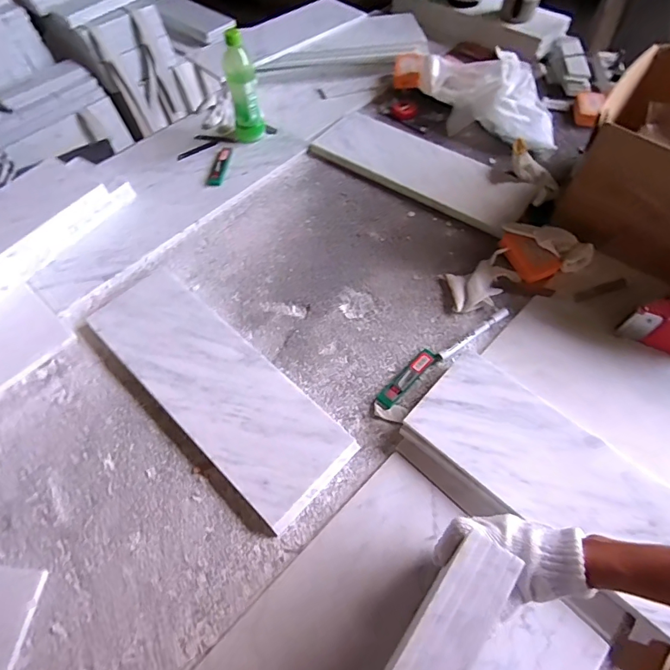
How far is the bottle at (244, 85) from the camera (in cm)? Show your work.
Endpoints: (232, 27), (253, 142)
Real size ≈ 24.5 cm
Apparent size = √((253 - 232)² + (142 - 27)²) = 117 px
Focal length ≈ 440 px
Depth = focal length · real size / apparent size = 440 · 24.5 / 117 = 92.1 cm
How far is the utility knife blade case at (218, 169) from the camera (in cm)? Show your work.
Endpoints: (227, 146), (212, 186)
Real size ≈ 9.1 cm
Apparent size = √((227 - 212)² + (186 - 146)²) = 43 px
Depth = focal length · real size / apparent size = 440 · 9.1 / 43 = 93.1 cm
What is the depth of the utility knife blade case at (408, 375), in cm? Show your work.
Endpoints: (378, 405), (433, 352)
Real size ≈ 11.4 cm
Apparent size = √((433 - 378)² + (405 - 352)²) = 76 px
Depth = focal length · real size / apparent size = 440 · 11.4 / 76 = 66.0 cm
